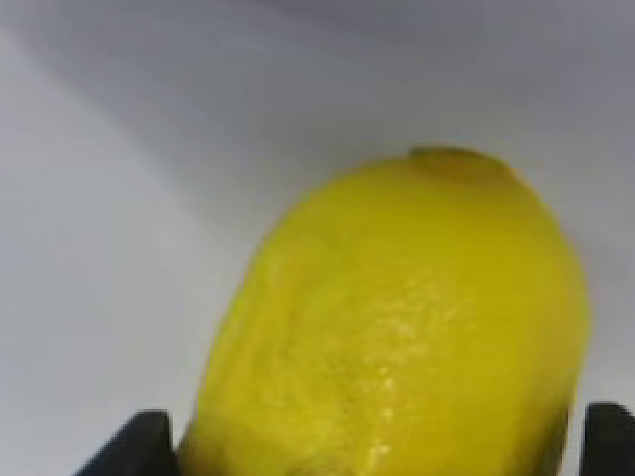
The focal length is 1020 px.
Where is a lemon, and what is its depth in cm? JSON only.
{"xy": [369, 452], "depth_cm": 11.1}
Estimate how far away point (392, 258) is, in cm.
11.7
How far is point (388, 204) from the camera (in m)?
0.122
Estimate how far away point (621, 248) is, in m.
0.156
